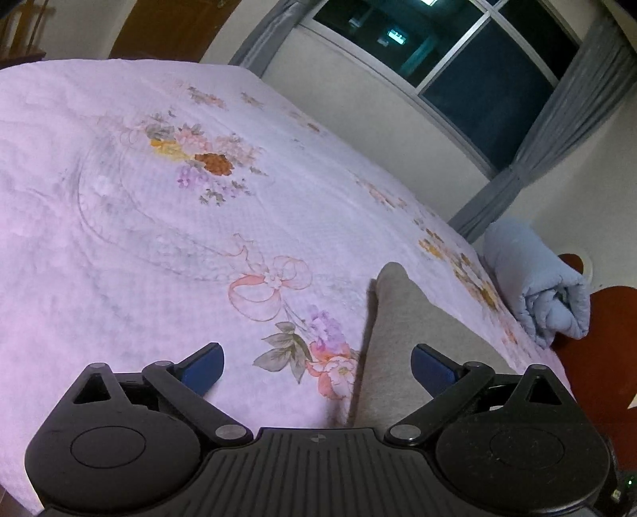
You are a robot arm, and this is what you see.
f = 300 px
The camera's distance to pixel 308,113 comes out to sixty-one inches.
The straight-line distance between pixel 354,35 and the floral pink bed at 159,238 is seventy-one inches.
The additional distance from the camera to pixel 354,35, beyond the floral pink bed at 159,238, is forty-three inches.
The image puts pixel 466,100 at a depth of fifty-seven inches.
